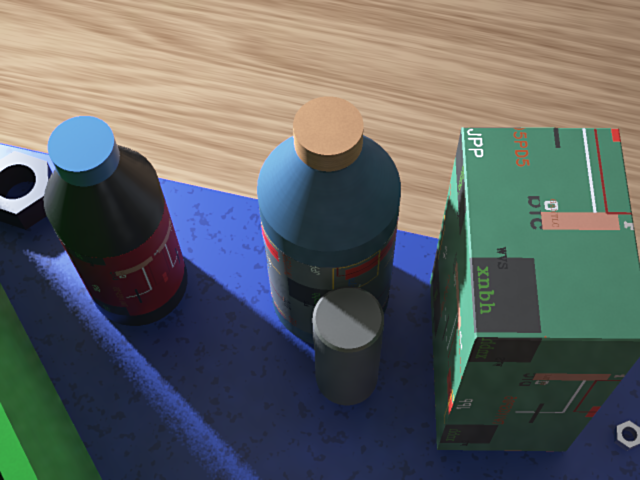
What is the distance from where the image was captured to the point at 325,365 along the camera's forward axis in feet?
1.58

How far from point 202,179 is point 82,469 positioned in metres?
0.91

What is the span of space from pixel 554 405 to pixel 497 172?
0.12m

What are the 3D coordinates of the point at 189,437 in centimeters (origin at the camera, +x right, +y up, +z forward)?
(-7.0, -10.7, 52.0)

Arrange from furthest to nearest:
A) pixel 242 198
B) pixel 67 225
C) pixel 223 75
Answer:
pixel 223 75 > pixel 242 198 > pixel 67 225

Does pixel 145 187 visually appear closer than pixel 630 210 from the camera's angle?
No

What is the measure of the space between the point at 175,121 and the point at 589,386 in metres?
1.03

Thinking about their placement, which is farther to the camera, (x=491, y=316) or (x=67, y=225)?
(x=67, y=225)

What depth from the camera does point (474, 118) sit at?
1362 millimetres

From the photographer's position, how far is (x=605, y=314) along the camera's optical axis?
378 millimetres

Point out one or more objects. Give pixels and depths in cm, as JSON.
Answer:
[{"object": "cylinder", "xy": [347, 344], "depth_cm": 45.5}, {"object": "nut", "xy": [620, 438], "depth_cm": 50.9}]

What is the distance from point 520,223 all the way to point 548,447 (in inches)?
6.43

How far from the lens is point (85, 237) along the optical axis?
459mm

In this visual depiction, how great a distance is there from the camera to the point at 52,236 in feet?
1.90

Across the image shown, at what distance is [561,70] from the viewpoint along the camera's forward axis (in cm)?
139.9

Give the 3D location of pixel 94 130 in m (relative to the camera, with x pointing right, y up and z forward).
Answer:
(-0.103, 0.050, 0.438)

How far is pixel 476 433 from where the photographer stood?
486mm

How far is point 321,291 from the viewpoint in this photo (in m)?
0.48
